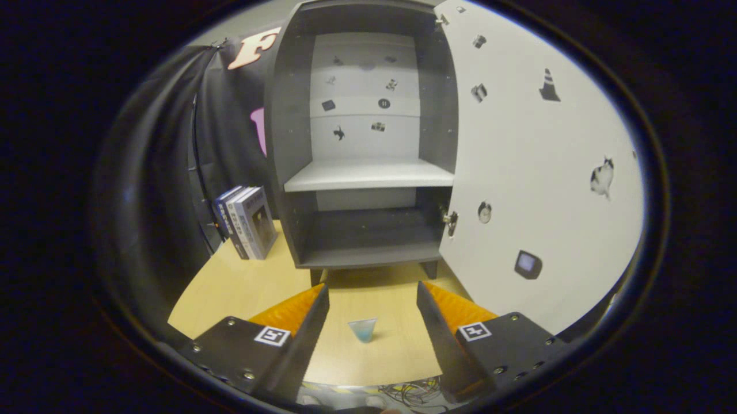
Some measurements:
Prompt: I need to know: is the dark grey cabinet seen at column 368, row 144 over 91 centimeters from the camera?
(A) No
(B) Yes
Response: A

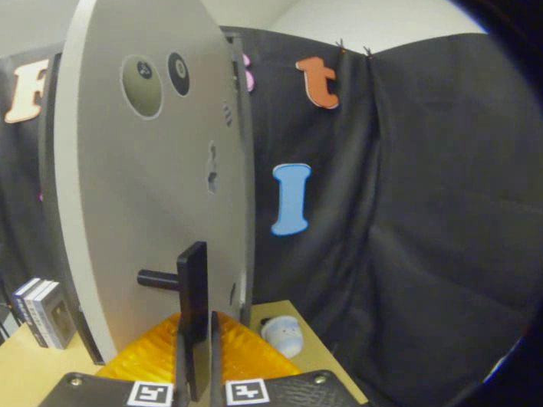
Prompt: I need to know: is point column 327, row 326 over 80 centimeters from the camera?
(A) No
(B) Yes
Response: B

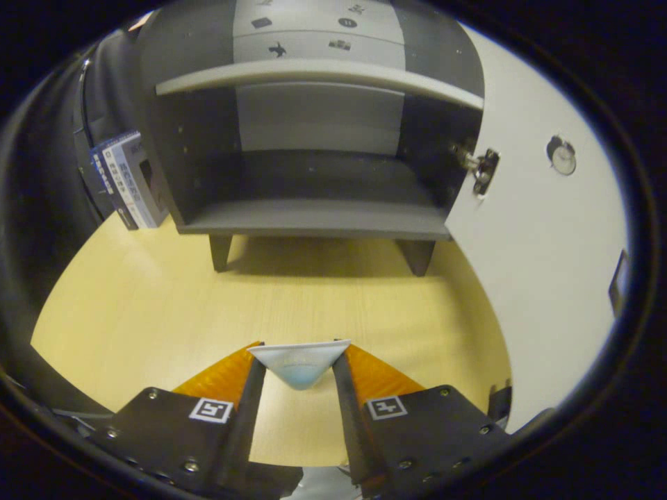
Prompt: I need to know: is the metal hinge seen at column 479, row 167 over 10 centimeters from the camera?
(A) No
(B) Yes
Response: B

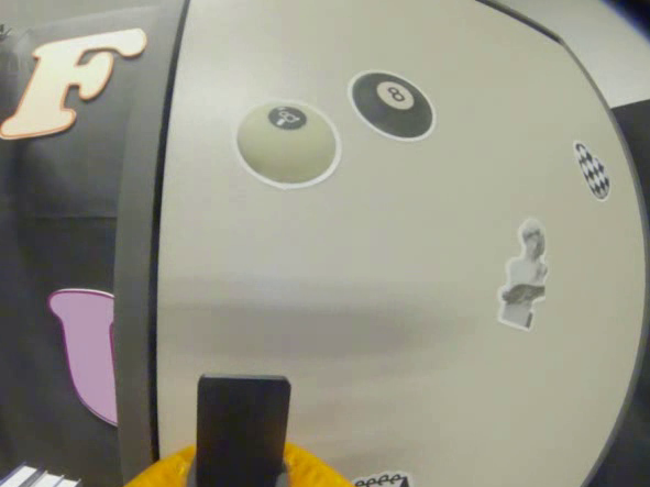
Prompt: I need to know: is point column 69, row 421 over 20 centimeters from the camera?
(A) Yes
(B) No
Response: A

